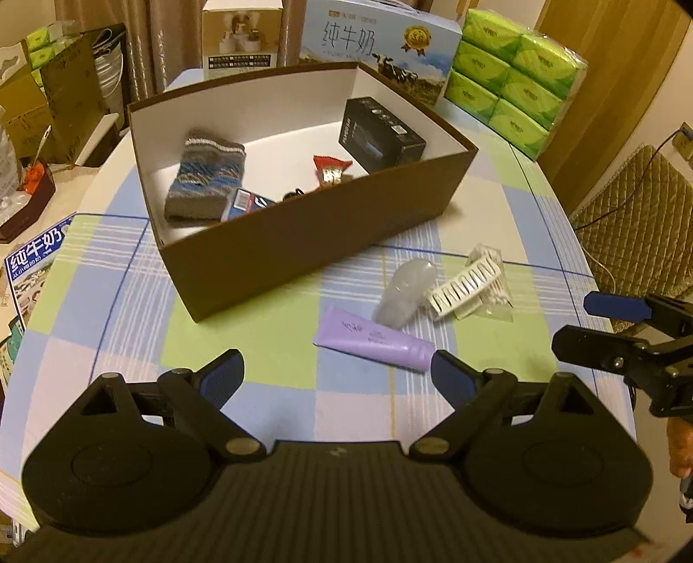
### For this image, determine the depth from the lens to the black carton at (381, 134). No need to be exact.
38 centimetres.

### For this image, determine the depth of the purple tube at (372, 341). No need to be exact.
29 centimetres.

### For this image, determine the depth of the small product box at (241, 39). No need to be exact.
41 centimetres.

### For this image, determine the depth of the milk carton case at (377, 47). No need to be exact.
46 centimetres.

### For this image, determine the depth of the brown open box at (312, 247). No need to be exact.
30 centimetres.

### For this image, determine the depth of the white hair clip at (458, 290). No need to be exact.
31 centimetres.

